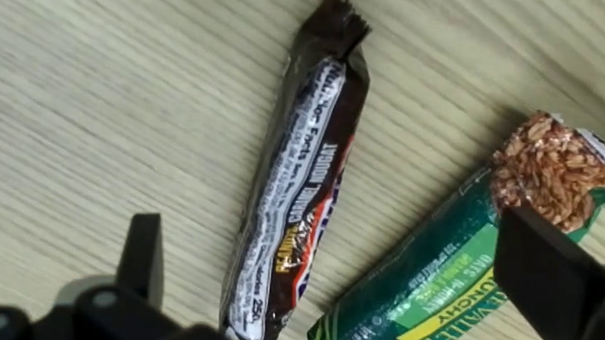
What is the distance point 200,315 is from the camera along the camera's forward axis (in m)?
0.265

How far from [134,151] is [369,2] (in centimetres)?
9.6

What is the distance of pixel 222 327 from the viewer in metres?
0.245

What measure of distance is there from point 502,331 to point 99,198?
181mm

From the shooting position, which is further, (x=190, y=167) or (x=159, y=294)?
(x=190, y=167)

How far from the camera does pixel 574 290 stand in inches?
5.41

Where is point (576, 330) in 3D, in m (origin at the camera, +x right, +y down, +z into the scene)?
(0.055, 0.033, 0.138)

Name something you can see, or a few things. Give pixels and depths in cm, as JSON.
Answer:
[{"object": "brown wrapped candy bar", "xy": [297, 188], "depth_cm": 20.6}, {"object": "green granola bar", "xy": [421, 283], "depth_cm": 23.4}]

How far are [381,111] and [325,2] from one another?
0.150ft

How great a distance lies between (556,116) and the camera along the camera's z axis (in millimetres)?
220

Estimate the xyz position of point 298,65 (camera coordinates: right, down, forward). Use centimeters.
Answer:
(-0.2, -3.3, 19.6)

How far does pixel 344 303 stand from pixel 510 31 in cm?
11.7

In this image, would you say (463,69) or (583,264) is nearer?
(583,264)

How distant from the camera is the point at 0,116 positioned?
0.211 m

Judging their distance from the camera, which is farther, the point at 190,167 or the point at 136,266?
the point at 190,167

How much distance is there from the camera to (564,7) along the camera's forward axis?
21.4cm

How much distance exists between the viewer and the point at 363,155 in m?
0.234

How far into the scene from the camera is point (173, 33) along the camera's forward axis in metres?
0.203
